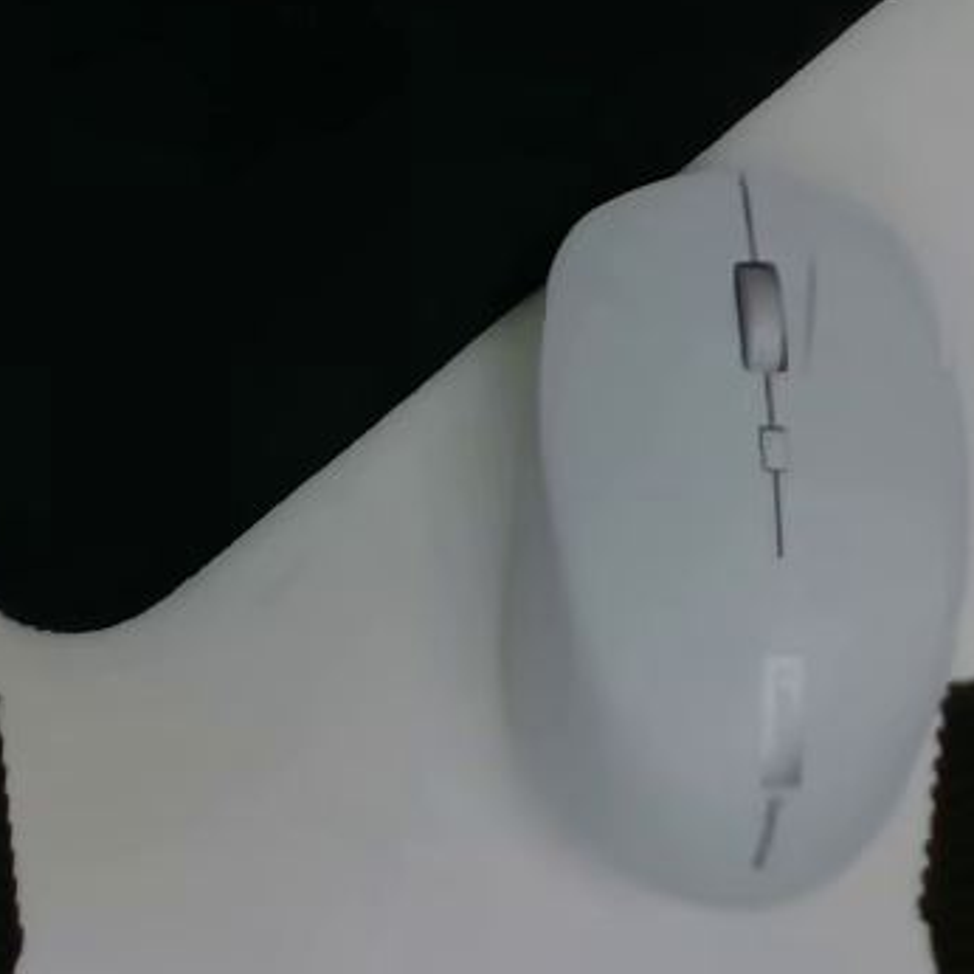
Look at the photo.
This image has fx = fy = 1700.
Operator: I need the approach-axis distance from the fingertips to the mouse at column 741, row 533. [inches]
Robot: 3.8 inches
Operator: What's the left-right separation from the fingertips to the mouse at column 741, row 533 in inches?
Robot: right: 1.5 inches
